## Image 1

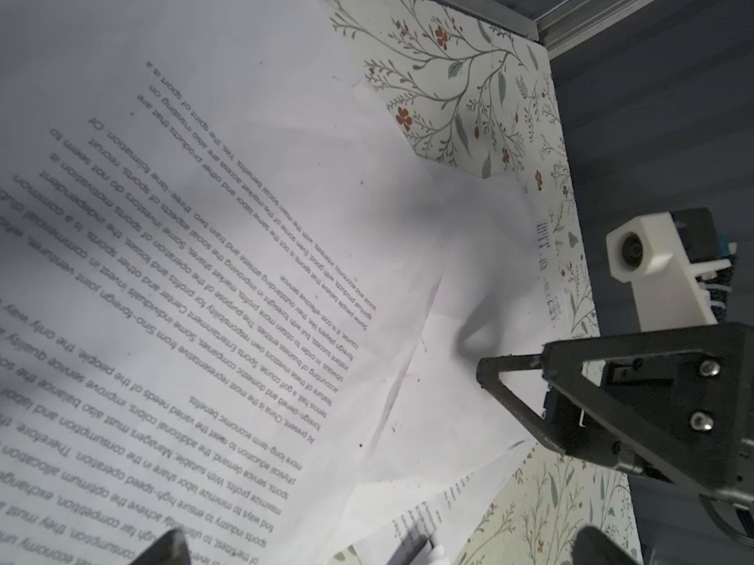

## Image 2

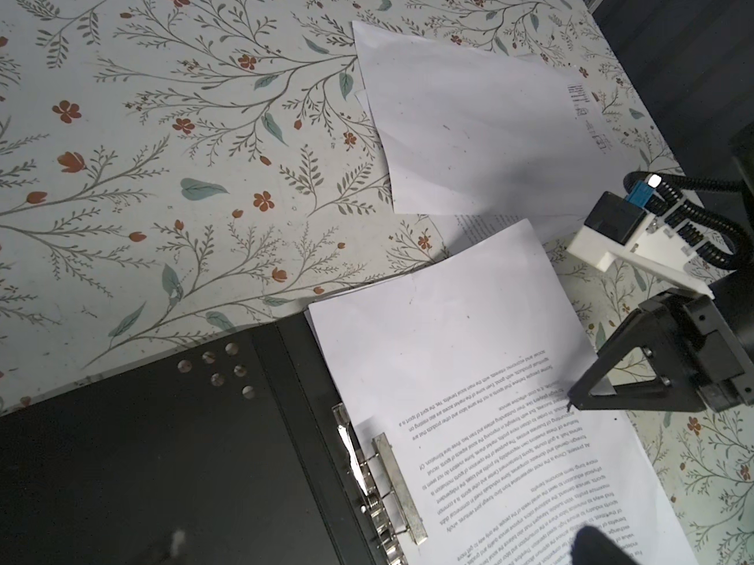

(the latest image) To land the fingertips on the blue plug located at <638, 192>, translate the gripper 18 centimetres to the right, 5 centimetres up and 22 centimetres forward.
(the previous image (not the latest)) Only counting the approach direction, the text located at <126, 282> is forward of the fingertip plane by 7 centimetres.
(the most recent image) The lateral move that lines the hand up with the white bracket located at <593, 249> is 15 centimetres to the right.
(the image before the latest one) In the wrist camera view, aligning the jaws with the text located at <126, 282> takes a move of 9 centimetres to the left and 4 centimetres up.
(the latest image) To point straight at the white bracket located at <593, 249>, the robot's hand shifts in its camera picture up.
